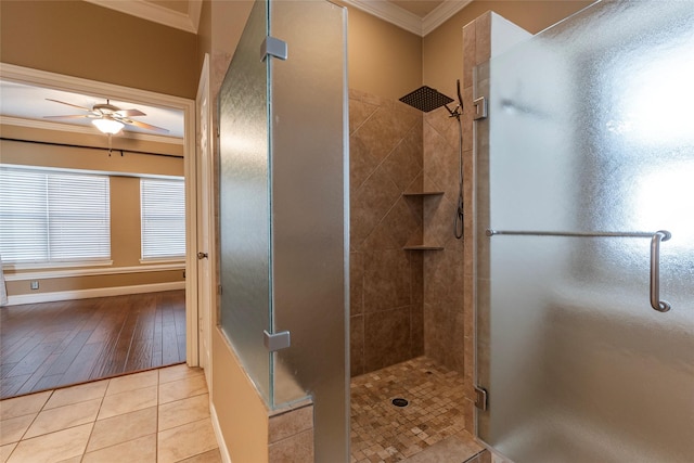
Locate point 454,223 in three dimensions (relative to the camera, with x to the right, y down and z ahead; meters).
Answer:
(0.82, -0.06, 2.32)

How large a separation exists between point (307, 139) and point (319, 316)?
1.94 ft

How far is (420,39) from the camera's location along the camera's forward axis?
8.83ft

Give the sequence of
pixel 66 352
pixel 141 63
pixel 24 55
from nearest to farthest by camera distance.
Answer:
1. pixel 24 55
2. pixel 141 63
3. pixel 66 352

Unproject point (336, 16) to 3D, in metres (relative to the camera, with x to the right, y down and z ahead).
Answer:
(-0.04, -0.76, 1.09)

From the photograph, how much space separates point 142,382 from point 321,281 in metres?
2.30

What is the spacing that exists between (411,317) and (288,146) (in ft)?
6.51

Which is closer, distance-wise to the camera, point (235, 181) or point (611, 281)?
point (611, 281)

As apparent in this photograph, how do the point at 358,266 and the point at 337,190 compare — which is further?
the point at 358,266

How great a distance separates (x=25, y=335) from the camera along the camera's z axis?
3377 millimetres

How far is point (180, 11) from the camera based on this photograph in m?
2.49

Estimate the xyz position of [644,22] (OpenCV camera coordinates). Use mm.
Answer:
(1051, -739, 1080)

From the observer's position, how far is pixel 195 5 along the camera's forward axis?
2.35 metres

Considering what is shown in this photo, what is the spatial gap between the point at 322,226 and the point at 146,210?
5.91 metres

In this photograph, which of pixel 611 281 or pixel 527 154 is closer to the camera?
pixel 611 281

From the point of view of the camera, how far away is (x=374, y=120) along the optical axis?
7.80ft

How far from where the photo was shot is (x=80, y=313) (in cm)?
422

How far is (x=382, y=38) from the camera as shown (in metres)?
2.49

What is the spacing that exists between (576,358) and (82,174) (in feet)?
22.0

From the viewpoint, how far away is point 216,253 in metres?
1.88

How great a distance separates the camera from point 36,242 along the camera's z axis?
15.9 ft

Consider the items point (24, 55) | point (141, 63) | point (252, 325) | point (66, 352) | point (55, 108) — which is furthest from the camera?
point (55, 108)

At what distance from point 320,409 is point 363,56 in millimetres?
2414
